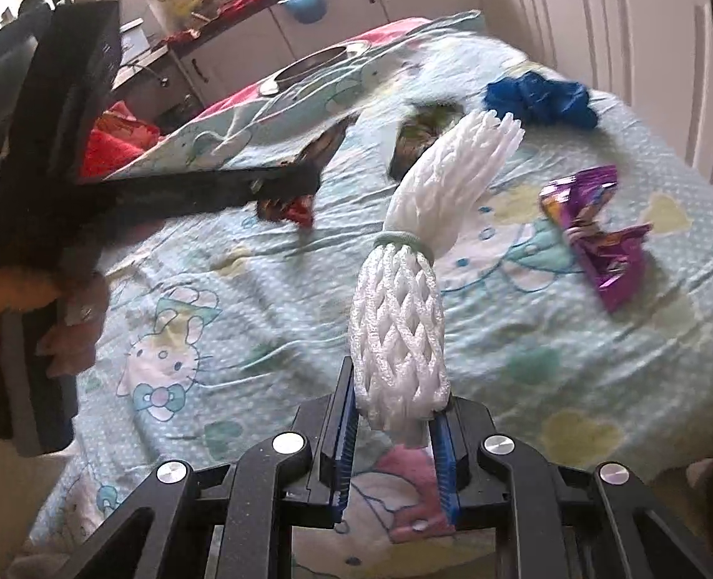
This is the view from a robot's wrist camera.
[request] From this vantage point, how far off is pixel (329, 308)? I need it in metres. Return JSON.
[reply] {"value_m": 0.22}
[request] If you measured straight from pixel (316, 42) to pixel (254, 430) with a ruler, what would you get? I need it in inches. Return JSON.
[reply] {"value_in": 61}
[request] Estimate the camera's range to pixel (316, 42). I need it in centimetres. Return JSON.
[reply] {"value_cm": 131}
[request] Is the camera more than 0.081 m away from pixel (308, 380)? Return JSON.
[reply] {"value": true}
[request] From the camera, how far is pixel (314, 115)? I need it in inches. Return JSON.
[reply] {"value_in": 16}
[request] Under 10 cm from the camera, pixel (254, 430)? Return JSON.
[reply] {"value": false}
